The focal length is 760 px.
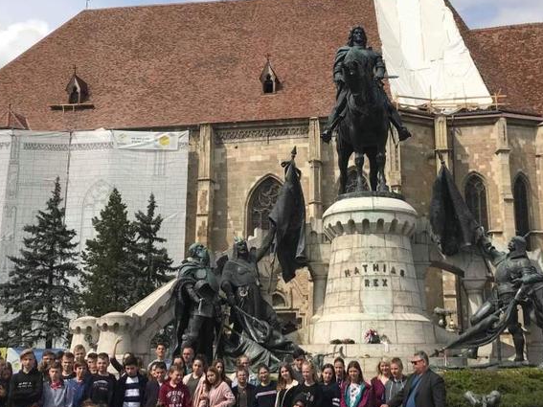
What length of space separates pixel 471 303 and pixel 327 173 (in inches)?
575

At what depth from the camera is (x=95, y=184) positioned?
30.7m

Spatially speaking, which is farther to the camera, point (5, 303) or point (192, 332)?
point (5, 303)

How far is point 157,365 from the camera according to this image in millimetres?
7316

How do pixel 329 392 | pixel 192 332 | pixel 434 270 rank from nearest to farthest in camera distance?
pixel 329 392, pixel 192 332, pixel 434 270

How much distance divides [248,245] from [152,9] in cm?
2548

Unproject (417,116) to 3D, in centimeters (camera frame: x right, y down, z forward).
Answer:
(581, -347, 2970)

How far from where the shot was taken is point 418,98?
3095cm

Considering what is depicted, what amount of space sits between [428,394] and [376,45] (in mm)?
27952

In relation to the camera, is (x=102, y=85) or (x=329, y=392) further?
(x=102, y=85)

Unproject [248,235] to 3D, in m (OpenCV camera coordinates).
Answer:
(-0.86, 1.18, 29.04)

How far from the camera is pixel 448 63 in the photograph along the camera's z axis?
106 ft

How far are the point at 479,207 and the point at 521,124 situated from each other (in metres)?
3.97

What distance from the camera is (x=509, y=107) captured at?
101ft

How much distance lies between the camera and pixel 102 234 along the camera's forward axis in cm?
2706

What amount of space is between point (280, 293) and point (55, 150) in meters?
10.9

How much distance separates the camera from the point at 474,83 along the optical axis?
31.2 meters

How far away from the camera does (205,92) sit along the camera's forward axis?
32.1 metres

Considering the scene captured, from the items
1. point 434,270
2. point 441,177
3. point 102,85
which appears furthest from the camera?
point 102,85

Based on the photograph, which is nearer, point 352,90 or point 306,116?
point 352,90

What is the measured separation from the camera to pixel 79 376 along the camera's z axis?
6.83 metres

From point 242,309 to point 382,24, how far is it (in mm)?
24266

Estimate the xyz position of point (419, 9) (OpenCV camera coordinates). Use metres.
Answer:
(6.93, -9.08, 34.41)
